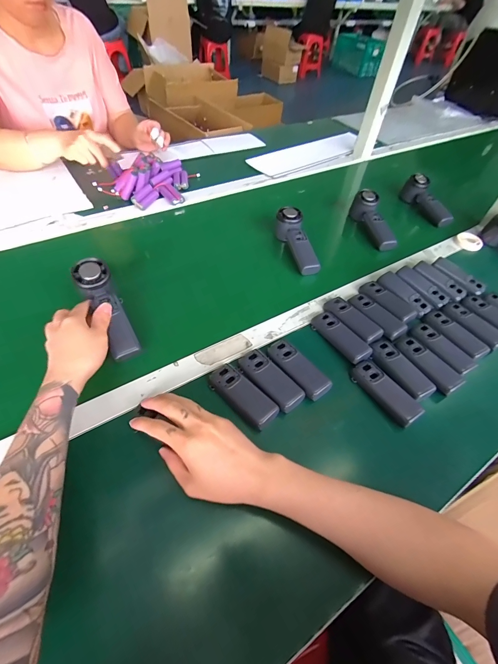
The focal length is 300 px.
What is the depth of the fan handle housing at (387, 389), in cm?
43.5
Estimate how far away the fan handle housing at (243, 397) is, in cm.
41.7
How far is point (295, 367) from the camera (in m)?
0.438
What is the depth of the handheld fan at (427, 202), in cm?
75.8
